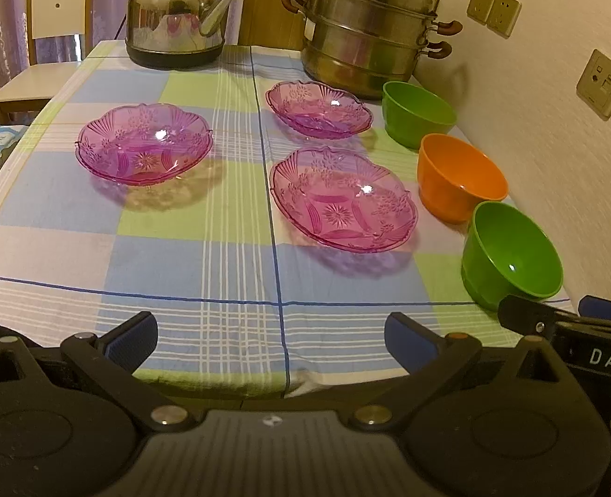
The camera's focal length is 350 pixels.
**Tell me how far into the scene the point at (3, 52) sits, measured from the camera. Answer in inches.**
approximately 43.9 in

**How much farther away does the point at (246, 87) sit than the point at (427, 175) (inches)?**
approximately 6.7 in

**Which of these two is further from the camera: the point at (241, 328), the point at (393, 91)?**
the point at (393, 91)

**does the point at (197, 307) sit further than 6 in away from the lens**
yes

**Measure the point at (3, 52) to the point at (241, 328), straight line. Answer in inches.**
approximately 81.7 in

